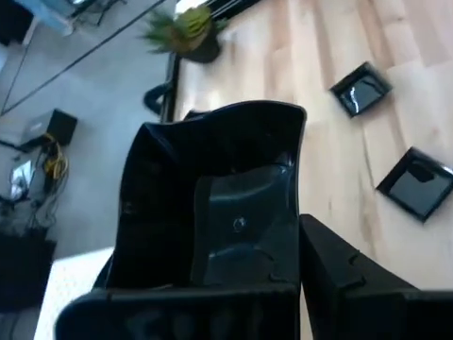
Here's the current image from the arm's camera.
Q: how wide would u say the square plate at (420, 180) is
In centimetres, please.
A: Roughly 5.9 centimetres.
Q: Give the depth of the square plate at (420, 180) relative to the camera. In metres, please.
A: Roughly 0.324 metres.
